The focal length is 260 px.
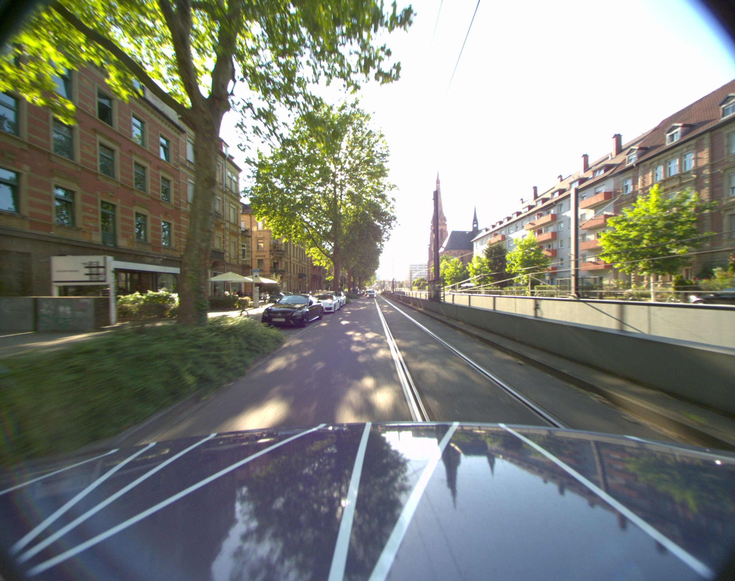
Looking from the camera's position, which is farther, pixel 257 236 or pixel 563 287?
pixel 257 236

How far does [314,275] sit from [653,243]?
63.9 meters

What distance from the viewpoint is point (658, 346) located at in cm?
1035

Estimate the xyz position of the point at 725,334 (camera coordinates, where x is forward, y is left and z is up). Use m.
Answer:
(8.41, -11.61, -1.33)

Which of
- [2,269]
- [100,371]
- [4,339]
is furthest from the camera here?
[2,269]

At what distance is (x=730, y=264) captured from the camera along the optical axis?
20609mm

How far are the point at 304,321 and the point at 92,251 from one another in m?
14.4

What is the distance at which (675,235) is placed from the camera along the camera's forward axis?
63.1 ft

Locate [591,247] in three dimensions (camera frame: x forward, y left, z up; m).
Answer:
(34.29, -29.63, 6.10)

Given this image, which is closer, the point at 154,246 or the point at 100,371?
the point at 100,371

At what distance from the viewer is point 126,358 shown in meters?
3.72

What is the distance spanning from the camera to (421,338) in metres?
8.52

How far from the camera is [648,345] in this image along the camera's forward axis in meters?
10.8

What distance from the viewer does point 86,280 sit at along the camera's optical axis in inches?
389

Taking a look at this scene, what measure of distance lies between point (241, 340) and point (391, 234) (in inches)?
1219

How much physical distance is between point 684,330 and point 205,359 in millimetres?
15285

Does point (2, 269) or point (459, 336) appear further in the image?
point (2, 269)

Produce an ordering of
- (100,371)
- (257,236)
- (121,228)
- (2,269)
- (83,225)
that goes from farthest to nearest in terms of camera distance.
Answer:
(257,236) → (121,228) → (83,225) → (2,269) → (100,371)

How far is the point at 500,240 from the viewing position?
2026 inches

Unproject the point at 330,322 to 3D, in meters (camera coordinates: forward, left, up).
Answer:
(13.24, 1.98, -1.52)

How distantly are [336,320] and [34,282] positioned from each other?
14488 millimetres

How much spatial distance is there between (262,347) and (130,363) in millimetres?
2968

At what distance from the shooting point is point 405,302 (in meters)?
27.1
